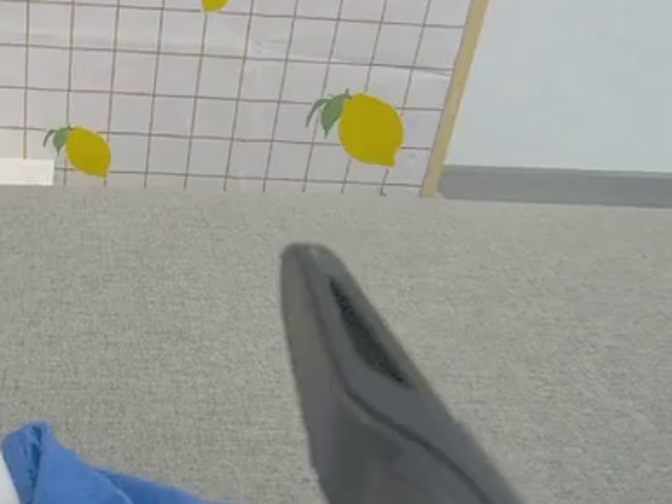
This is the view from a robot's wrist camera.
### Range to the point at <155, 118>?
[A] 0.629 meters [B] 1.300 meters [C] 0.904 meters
C

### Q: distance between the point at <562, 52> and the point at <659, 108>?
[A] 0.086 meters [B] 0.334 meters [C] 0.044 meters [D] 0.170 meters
D

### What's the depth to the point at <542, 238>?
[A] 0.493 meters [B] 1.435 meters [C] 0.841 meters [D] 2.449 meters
A

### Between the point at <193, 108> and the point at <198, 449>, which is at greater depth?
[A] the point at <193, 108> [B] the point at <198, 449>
A

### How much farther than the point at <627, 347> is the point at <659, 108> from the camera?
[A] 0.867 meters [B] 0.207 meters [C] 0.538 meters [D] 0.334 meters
A

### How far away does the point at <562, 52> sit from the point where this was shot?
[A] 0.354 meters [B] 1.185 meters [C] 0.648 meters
B

